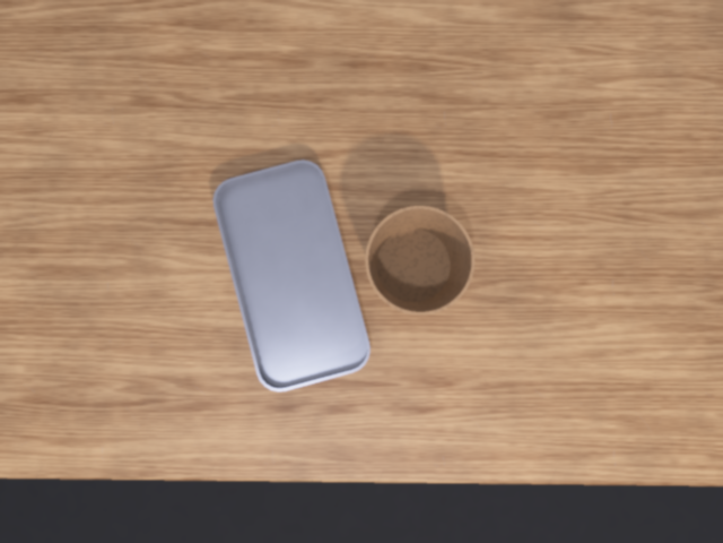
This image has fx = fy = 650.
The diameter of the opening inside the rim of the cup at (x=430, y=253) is 83 millimetres.
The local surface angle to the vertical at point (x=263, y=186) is 90 deg.
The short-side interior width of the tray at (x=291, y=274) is 97 millimetres.
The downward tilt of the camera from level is 87 deg.
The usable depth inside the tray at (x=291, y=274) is 15 millimetres.
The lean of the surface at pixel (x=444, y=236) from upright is 10 deg.
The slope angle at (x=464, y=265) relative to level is 84 deg.
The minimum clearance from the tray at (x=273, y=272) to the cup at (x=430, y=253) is 19 millimetres.
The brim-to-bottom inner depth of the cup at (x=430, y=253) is 66 millimetres.
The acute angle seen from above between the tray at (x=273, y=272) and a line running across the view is 75 deg.
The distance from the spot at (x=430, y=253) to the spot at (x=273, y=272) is 143 millimetres.
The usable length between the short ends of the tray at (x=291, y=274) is 189 millimetres.
